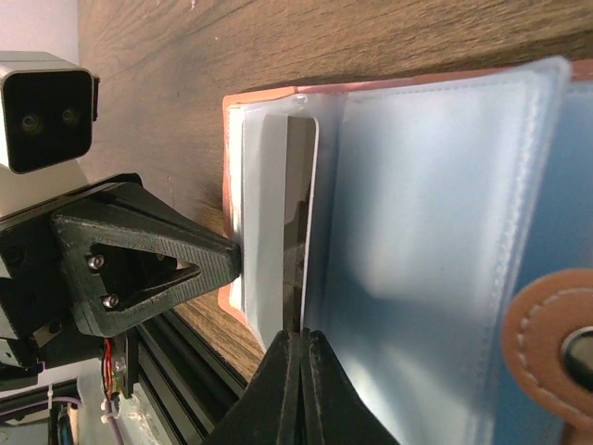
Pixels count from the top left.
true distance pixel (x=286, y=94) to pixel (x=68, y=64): 0.102 metres
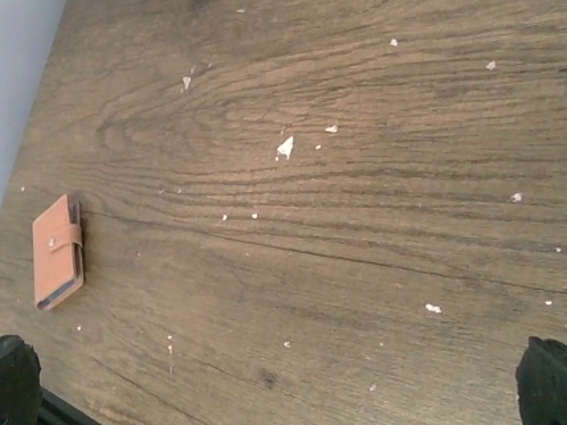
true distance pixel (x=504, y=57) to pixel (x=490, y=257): 0.122 metres
